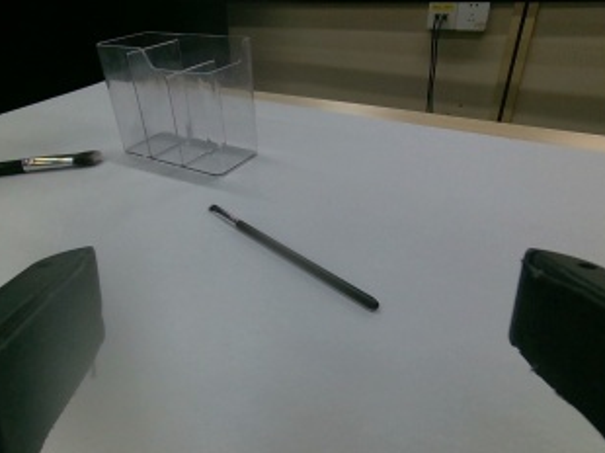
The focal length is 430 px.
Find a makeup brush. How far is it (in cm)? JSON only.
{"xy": [79, 161], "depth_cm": 39.0}
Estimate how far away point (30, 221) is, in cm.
31.6
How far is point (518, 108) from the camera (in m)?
1.308
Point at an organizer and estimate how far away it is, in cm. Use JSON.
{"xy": [180, 75], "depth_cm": 32.0}
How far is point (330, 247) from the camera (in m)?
0.262
